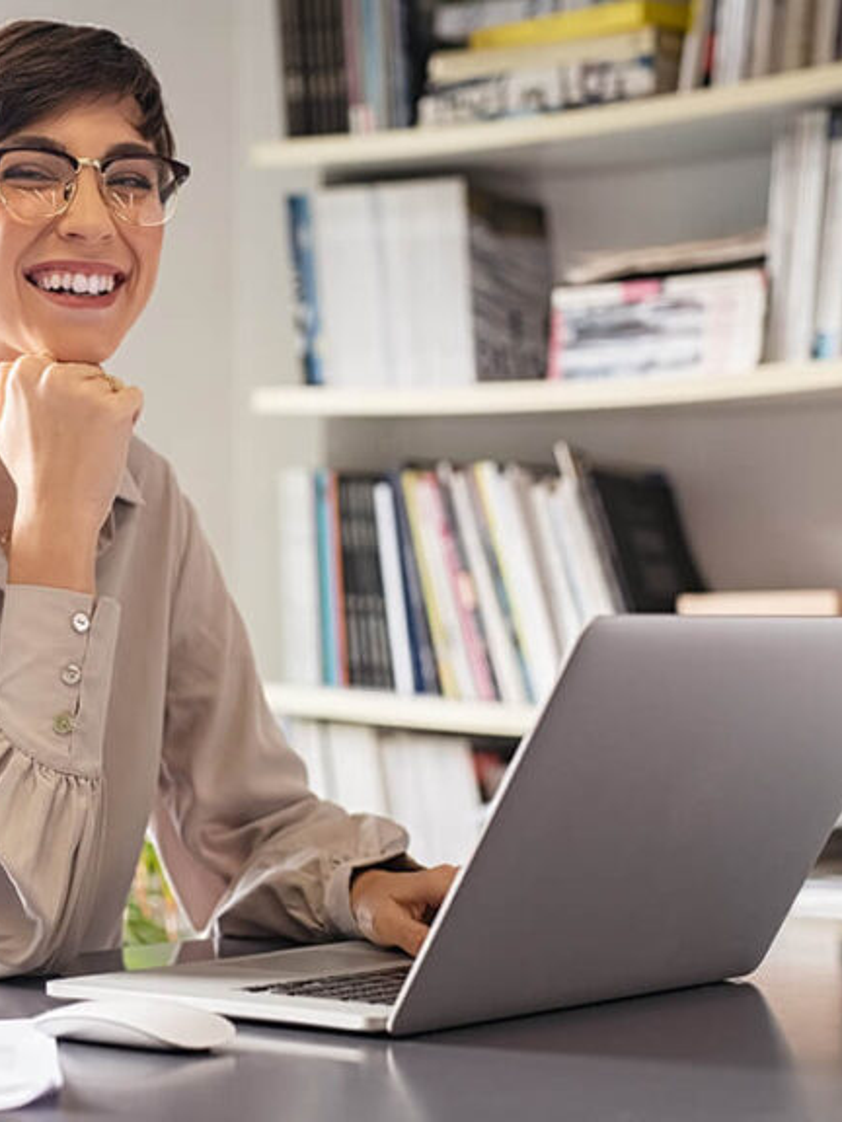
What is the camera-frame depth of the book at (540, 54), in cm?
266.5
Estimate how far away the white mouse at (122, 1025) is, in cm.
95.5
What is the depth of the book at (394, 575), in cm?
276.2
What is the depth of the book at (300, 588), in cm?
285.5
